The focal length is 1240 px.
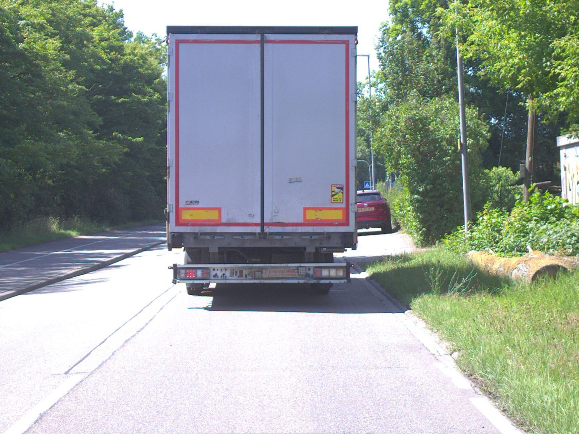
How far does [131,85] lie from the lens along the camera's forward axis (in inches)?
2799

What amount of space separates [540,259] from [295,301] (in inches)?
143

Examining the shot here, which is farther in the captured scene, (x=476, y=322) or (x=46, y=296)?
(x=46, y=296)

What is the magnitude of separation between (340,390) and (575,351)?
188 cm

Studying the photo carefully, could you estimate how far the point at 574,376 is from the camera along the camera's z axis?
886 centimetres

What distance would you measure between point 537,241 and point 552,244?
77cm

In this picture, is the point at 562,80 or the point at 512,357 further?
the point at 562,80

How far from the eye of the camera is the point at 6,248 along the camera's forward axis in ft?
134

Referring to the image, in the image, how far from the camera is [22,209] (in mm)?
56068

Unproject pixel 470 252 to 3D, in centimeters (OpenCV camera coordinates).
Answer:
(320, 63, 2200)

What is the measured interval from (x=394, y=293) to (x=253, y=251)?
2308mm

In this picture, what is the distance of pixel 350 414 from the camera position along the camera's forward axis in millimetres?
8615

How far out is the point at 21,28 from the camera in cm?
4605

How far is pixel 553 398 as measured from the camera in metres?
7.99

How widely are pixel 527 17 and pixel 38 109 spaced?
33.7 metres

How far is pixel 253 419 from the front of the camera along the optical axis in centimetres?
834

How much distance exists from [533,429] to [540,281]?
312 inches

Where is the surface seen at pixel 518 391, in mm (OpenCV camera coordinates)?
(1617, 1226, 8798)

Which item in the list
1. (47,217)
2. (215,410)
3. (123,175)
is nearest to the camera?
(215,410)

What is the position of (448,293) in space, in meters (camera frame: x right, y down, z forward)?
(2.08, 0.98, 16.16)

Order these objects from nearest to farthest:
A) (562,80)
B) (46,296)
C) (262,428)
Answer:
(262,428), (562,80), (46,296)

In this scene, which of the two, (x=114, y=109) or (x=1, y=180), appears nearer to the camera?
(x=1, y=180)

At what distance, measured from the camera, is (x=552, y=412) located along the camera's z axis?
7.86 meters
